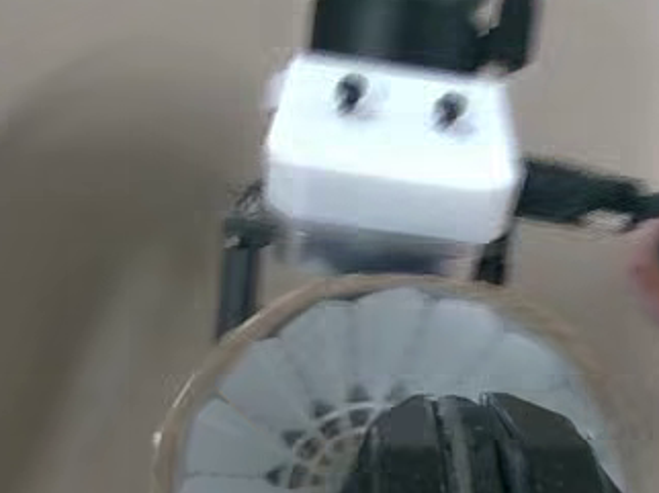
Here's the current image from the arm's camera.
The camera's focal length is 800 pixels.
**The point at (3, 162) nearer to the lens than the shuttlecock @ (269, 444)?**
No.

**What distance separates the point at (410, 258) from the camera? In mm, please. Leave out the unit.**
154

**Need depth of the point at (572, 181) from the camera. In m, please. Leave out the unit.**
0.18

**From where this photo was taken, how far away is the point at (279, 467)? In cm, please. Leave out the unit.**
12

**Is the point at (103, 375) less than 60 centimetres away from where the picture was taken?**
Yes.

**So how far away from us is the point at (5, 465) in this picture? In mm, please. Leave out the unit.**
250

